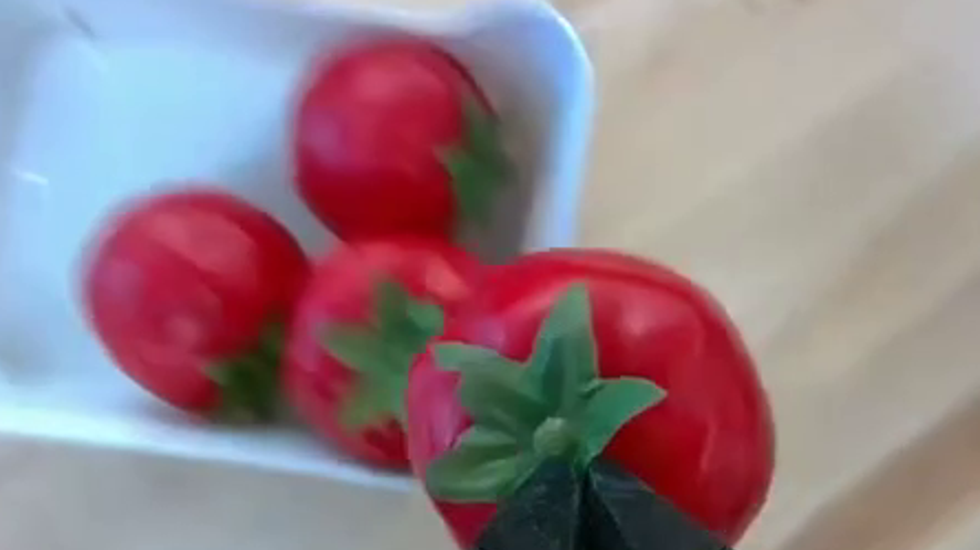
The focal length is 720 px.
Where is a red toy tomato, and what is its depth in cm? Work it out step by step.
Pixel: (197, 270)
Edge pixels: (164, 400), (218, 192)
Size in the image = sqrt((218 - 164)**2 + (400 - 192)**2) = 215 px
True size ~ 6.2 cm
Distance = focal length * true size / size in the image = 720 * 6.2 / 215 = 20.8 cm
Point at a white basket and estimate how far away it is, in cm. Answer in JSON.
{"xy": [100, 78], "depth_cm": 24.9}
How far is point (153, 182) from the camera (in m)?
0.253
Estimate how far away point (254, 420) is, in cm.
21.5
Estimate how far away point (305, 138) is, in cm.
20.4
